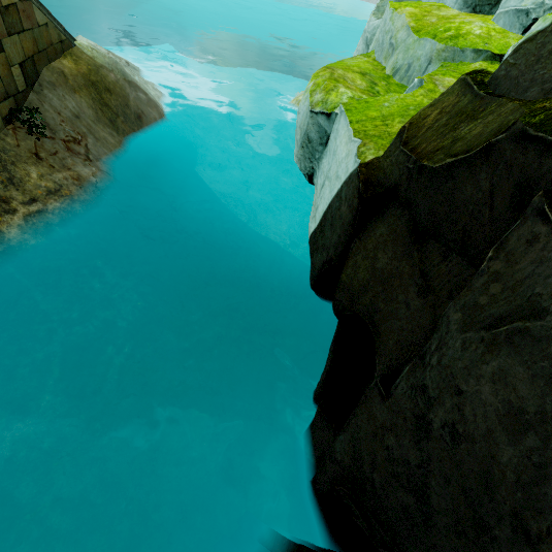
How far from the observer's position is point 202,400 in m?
4.42

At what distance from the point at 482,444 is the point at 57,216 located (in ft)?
21.5

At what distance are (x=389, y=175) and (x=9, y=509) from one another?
5055 millimetres

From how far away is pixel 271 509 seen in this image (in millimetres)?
3682

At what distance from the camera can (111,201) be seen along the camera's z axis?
639 centimetres

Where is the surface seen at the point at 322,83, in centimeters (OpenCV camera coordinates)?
(68, -283, 497)

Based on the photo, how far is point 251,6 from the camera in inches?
1285

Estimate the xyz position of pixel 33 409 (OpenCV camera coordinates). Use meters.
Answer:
(-2.92, 1.61, 3.88)

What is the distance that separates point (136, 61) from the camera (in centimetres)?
1286

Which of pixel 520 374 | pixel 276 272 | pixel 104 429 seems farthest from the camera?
pixel 276 272

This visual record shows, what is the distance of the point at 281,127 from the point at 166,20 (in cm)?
3020

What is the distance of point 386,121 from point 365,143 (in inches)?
22.6

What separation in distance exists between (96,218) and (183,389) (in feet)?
11.9

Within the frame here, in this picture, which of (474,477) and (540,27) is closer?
(474,477)

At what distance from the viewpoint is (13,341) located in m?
4.35

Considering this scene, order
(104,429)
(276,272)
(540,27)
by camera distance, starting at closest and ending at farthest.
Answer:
(540,27), (104,429), (276,272)

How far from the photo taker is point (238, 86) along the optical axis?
12.7 m

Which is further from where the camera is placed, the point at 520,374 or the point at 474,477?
the point at 474,477

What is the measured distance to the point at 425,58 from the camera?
545 cm

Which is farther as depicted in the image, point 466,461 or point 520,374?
point 466,461

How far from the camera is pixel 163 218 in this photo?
6.62 metres

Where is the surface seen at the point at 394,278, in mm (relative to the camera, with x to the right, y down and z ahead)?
(952, 21, 2670)

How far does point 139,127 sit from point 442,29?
658 cm
